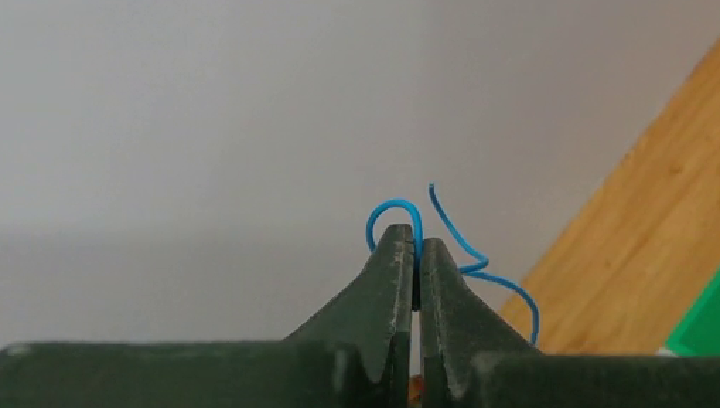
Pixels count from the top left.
- Seen from the camera, which is farther off, point (473, 262) or point (674, 320)?
- Point (473, 262).
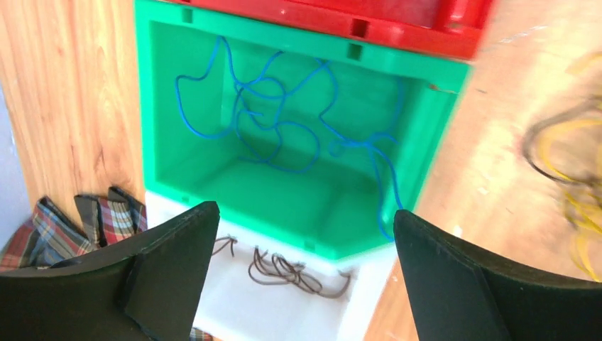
- Seen from the camera, which is farther off, point (273, 182) or point (492, 20)?
- Point (273, 182).
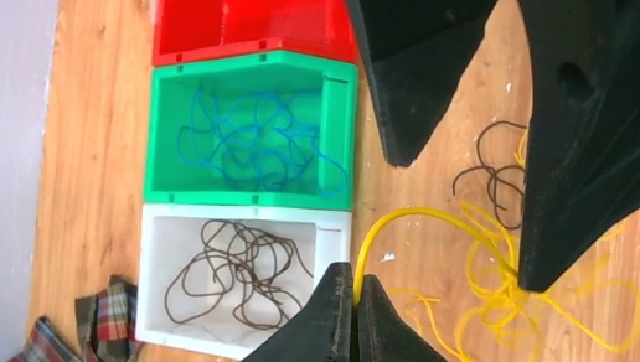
- Seen from the camera, which is farther off, point (57, 40) or point (447, 181)?
- Point (57, 40).
